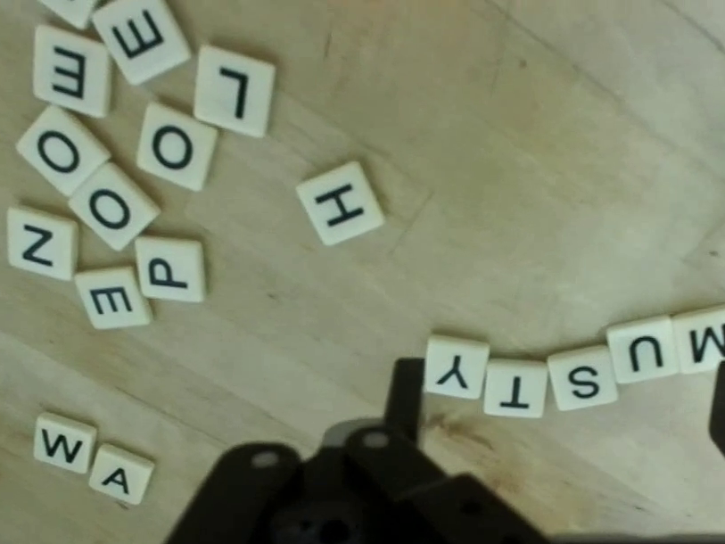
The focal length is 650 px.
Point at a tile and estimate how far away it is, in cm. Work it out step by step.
Location: (336, 194)
Edges: (326, 173), (355, 236)
Size in pixels = √((355 - 326)² + (236 - 173)²) = 69 px
Physical size ≈ 1.9 cm
Depth = focal length × physical size / size in pixels = 650 × 1.9 / 69 = 17.9 cm
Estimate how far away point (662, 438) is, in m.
0.21
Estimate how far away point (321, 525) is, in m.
0.11
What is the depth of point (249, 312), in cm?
20.1
